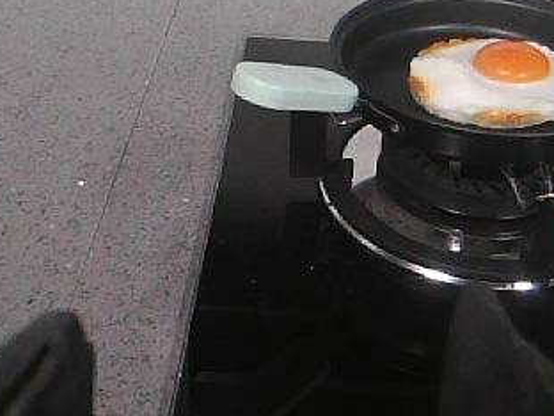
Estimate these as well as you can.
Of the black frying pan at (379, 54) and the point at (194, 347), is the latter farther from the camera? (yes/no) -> no
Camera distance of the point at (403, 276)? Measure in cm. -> around 44.2 centimeters
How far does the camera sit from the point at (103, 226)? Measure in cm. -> around 47.6 centimeters
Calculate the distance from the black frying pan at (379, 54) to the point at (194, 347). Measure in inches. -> around 7.8 inches
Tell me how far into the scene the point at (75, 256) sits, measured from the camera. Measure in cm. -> around 45.6 centimeters
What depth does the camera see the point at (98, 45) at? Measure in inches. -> around 25.0 inches
